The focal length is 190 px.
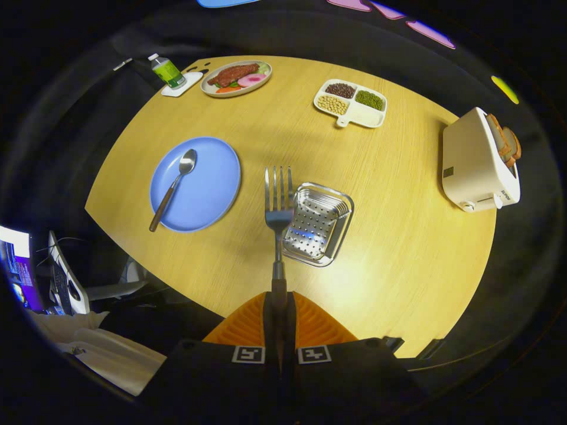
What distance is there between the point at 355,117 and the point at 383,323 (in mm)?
468

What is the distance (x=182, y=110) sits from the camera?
41.4 cm

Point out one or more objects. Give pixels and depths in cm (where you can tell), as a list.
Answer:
- spoon (172, 188): 33.6 cm
- blue plate (195, 183): 35.0 cm
- white divided tray (351, 103): 35.0 cm
- white toaster (478, 162)
- tabletop (400, 248): 28.8 cm
- small green bottle (168, 70)

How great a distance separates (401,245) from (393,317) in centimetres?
15.4

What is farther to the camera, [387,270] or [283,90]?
[283,90]

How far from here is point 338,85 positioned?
36.7 centimetres

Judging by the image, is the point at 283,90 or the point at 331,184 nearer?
the point at 331,184

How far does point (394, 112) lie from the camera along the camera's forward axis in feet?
1.154

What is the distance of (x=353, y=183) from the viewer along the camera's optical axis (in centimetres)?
32.5

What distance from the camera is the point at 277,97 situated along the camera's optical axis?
390 mm

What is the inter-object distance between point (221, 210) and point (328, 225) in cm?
18.4

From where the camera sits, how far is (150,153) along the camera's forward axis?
0.393 m

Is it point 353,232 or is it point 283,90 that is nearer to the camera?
point 353,232

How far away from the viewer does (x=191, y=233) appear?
1.096 ft

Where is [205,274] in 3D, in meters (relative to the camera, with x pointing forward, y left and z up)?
(0.314, 0.141, -0.128)

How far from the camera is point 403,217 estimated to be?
0.300 metres

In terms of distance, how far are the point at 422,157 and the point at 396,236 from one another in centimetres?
21.5

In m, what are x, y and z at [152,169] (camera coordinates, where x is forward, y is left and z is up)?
(0.380, 0.314, 0.123)
